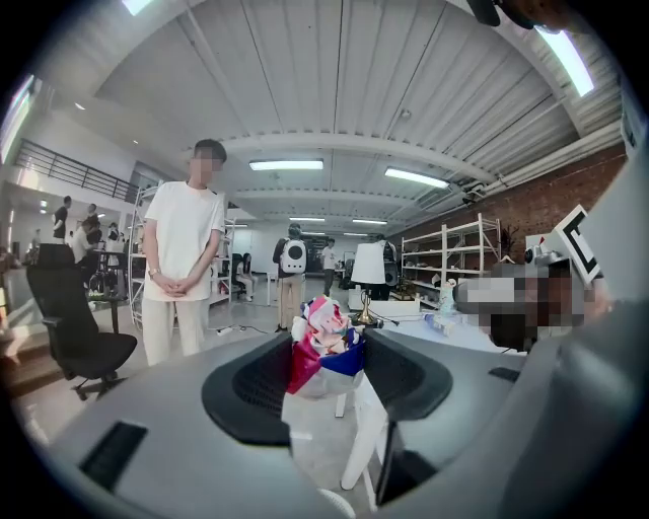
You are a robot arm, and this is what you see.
I'm wondering how far the surface at (229, 183) is from the surface at (231, 280). (in feet) Say it as you would aloud.
eight feet
Where along the depth axis is the surface at (229, 183), counting from the camera? (in feet) Say it as you would aloud.
eleven feet
If I drew a straight line from the surface at (394, 221) to the surface at (327, 190), how long would it be? (in feet) Say it as you would aloud.
nine feet
depth from camera for the surface at (327, 190)
(in feet) Say it as you would aloud.
twelve feet
Along the viewing direction, how far away is the surface at (231, 280)? (in feet) Say it as you would aloud.
eleven feet
Which object, the surface at (211, 305) or the surface at (394, 221), has more distance to the camera?
the surface at (394, 221)
Work out how far the surface at (443, 220) is from the camera's viewpoint. (in feet) Say it as you would aloud.
twelve feet
From the camera's point of view, is the surface at (282, 224) more than 8.8 feet away?
yes
